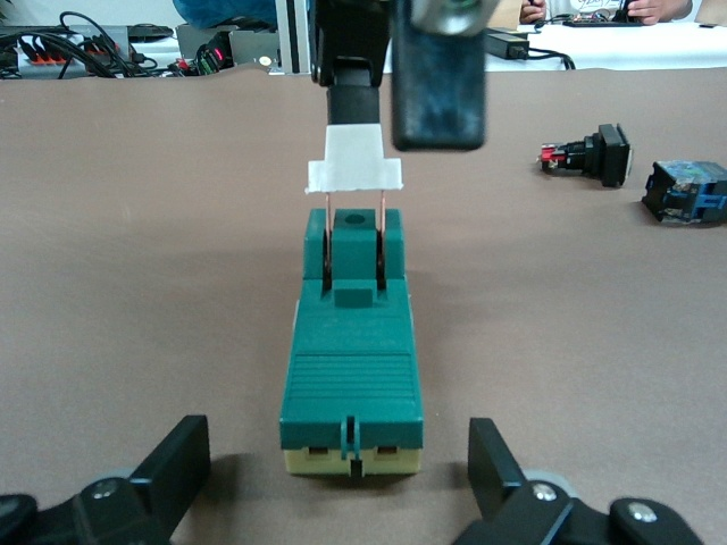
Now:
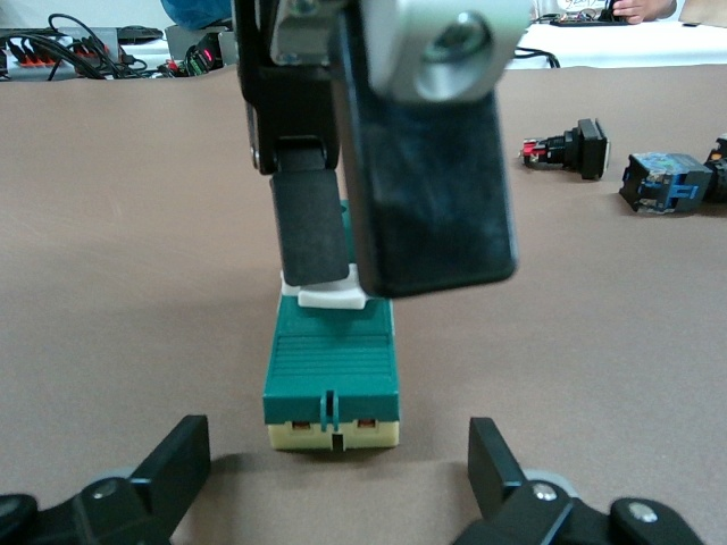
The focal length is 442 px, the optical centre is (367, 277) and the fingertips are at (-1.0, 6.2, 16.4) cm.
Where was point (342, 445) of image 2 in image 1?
[361, 471]
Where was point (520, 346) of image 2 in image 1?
[537, 357]
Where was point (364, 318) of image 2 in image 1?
[385, 336]
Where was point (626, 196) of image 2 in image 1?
[650, 205]
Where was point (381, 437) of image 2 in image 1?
[402, 464]
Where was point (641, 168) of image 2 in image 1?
[666, 176]
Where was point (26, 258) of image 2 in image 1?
[32, 261]
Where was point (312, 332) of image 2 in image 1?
[332, 350]
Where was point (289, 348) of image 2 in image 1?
[307, 367]
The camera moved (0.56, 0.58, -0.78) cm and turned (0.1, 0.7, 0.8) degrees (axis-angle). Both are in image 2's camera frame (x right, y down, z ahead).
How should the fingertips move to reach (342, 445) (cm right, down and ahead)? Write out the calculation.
Same point in image 1: (361, 471)
Lens distortion: small
Corrected for the turn = (361, 471) rotated by (-0.1, -0.7, -0.8) degrees = (358, 472)
Disparity in y = 472 - 445 = 27 px
Pixels from centre = 472 - 277 = 195 px
Depth = (focal length * move down - pixels from centre * move ahead) / disparity = (442 * 0.58 - 195 * (-0.78)) / 27 = (256.36 - (-152.1)) / 27 = 408.46 / 27 = 15.1 cm
Right of the camera = (x - centre x) * depth / focal length = (342 - 367) * 15.1 / 442 = -0.9 cm
Down from the camera = (y - centre y) * depth / focal length = (445 - 277) * 15.1 / 442 = 5.7 cm
From the fingertips = (right, down, depth) - fingertips = (-0.9, 5.7, 15.1) - (-1.0, 6.2, 16.4) = (0.1, -0.5, -1.3) cm
Between the fingers? yes
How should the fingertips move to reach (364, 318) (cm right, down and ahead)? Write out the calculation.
Same point in image 1: (385, 336)
Lens distortion: small
Corrected for the turn = (385, 336) rotated by (-0.1, -0.7, -0.8) degrees = (380, 337)
Disparity in y = 337 - 318 = 19 px
Pixels from centre = 337 - 277 = 60 px
Depth = (focal length * move down - pixels from centre * move ahead) / disparity = (442 * 0.58 - 60 * (-0.78)) / 19 = (256.36 - (-46.8)) / 19 = 303.16 / 19 = 16.0 cm
Right of the camera = (x - centre x) * depth / focal length = (364 - 367) * 16.0 / 442 = -0.1 cm
Down from the camera = (y - centre y) * depth / focal length = (318 - 277) * 16.0 / 442 = 1.5 cm
From the fingertips = (right, down, depth) - fingertips = (-0.1, 1.5, 16.0) - (-1.0, 6.2, 16.4) = (0.9, -4.7, -0.4) cm
Between the fingers? no
